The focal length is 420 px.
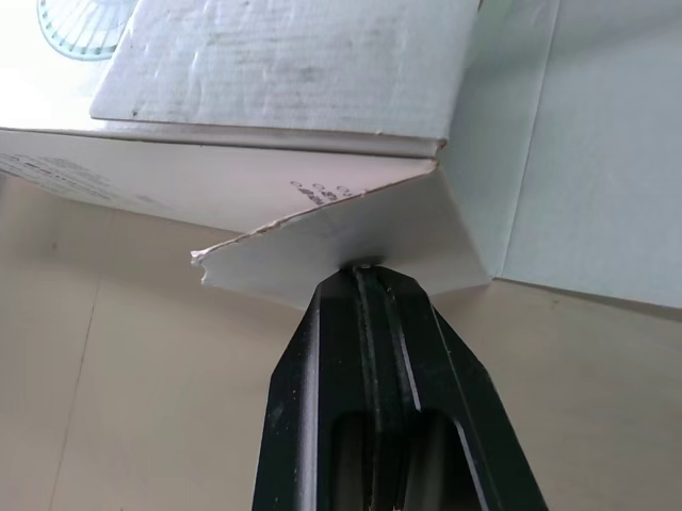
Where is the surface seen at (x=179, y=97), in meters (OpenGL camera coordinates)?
(-0.034, 0.033, -0.086)

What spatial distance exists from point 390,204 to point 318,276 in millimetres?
37

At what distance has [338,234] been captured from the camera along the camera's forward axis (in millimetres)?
83

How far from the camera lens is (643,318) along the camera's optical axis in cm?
11.2

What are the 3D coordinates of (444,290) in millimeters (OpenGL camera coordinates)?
(32, -10, -132)

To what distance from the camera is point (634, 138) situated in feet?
0.41

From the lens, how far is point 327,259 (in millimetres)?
95

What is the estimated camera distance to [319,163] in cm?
7.4

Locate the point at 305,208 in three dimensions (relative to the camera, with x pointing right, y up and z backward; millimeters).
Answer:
(-9, 12, -98)

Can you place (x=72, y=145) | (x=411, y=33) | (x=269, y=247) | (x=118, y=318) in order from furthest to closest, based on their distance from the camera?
(x=118, y=318) > (x=72, y=145) > (x=269, y=247) > (x=411, y=33)

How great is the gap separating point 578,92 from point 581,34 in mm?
23

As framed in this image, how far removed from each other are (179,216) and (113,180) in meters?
0.04

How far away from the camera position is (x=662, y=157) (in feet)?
0.39

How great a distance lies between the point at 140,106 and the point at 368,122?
0.179 feet

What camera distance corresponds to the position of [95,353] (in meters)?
0.20

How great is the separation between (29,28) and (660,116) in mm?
193

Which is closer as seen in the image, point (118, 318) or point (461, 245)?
point (461, 245)

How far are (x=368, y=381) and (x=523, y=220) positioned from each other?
9.3 cm

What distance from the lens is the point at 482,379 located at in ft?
0.20

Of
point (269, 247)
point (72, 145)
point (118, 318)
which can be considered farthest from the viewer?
point (118, 318)

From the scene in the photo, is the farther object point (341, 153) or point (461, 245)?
point (461, 245)

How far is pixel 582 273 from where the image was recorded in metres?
0.12

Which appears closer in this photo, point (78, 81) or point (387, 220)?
point (387, 220)
